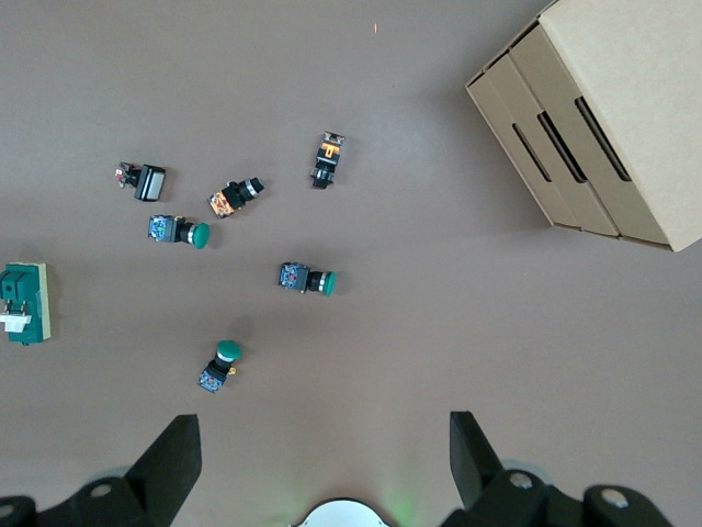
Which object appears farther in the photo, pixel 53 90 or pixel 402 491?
pixel 402 491

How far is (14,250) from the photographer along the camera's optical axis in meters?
0.637

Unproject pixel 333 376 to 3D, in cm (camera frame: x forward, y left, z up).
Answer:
(67.4, 3.1, -17.6)

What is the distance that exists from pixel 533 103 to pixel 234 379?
1.861ft

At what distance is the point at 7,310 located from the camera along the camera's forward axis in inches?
24.13

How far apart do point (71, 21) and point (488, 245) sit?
0.669 metres

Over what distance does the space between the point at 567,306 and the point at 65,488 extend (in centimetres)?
87.7

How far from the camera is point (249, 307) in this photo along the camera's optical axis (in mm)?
654

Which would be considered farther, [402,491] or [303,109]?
[402,491]

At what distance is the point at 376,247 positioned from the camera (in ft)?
2.089

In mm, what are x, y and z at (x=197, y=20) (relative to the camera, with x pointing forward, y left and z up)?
(580, 215, 338)

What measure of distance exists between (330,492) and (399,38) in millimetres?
715

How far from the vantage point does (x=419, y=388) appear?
67.8 cm

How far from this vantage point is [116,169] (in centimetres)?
61.6

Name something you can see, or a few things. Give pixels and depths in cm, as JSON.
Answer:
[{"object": "cardboard box", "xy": [609, 110], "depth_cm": 35.9}]

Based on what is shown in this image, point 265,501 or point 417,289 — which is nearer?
point 417,289

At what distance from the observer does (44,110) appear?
0.602m

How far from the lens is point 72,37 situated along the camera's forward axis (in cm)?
58.5
